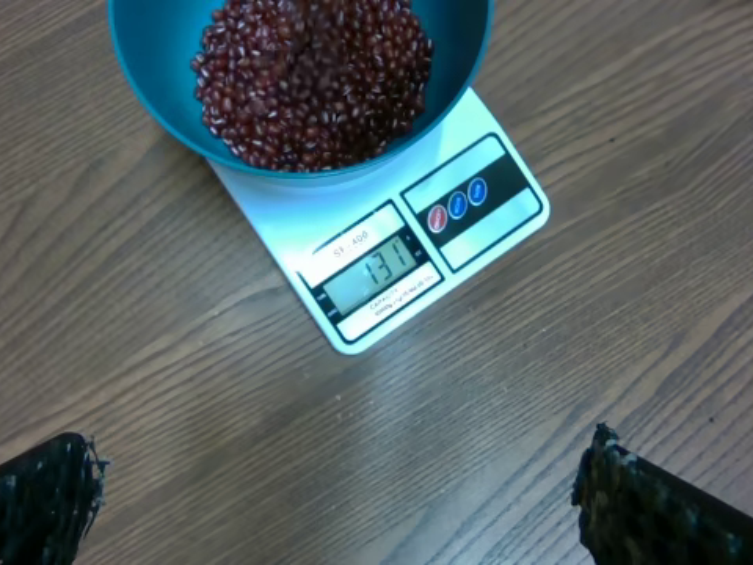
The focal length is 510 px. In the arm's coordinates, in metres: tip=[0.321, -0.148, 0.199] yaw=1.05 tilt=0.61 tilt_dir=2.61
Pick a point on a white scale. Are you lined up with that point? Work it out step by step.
White scale: pixel (380, 236)
Spot straight below the gripper: (337, 395)
Offset right in the image ≈ 0.023 m
Offset up in the image ≈ 0.090 m
Image right, in the arm's axes = (cos(yaw), sin(yaw)) = (cos(1.05), sin(1.05)) = (0.498, 0.867)
Image up, in the arm's axes = (-sin(yaw), cos(yaw)) = (-0.867, 0.498)
Move = offset right · image right + offset up · image up = 0.023 · (0.498, 0.867) + 0.090 · (-0.867, 0.498) = (-0.067, 0.065) m
Target = tip + move = (0.321, -0.148) + (-0.067, 0.065) = (0.254, -0.083) m
Distance to move = √((-0.067)² + 0.065²) = 0.093 m
Lined up (within 0.02 m)? 0.093 ≥ 0.02, so no
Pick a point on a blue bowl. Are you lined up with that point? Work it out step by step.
Blue bowl: pixel (157, 25)
Spot straight below the gripper: (337, 395)
Offset right in the image ≈ -0.091 m
Offset up in the image ≈ 0.181 m
Image right, in the arm's axes = (cos(yaw), sin(yaw)) = (cos(1.05), sin(1.05)) = (0.498, 0.867)
Image up, in the arm's axes = (-sin(yaw), cos(yaw)) = (-0.867, 0.498)
Move = offset right · image right + offset up · image up = -0.091 · (0.498, 0.867) + 0.181 · (-0.867, 0.498) = (-0.202, 0.011) m
Target = tip + move = (0.321, -0.148) + (-0.202, 0.011) = (0.119, -0.137) m
Distance to move = √((-0.202)² + 0.011²) = 0.202 m
Lined up (within 0.02 m)? 0.202 ≥ 0.02, so no
